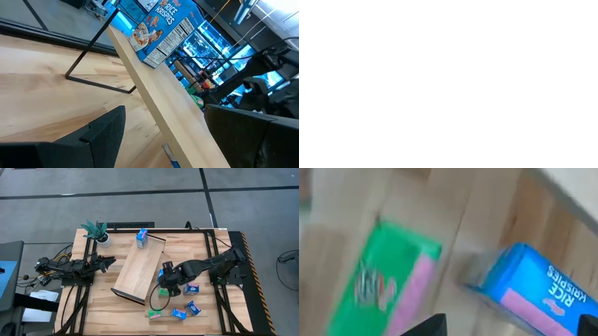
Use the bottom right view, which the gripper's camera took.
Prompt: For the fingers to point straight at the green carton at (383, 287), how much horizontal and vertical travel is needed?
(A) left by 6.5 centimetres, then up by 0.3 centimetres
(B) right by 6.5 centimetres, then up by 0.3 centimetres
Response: (A) left by 6.5 centimetres, then up by 0.3 centimetres

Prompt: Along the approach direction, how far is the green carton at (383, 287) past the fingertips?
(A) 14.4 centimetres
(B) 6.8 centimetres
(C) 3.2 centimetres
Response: (C) 3.2 centimetres

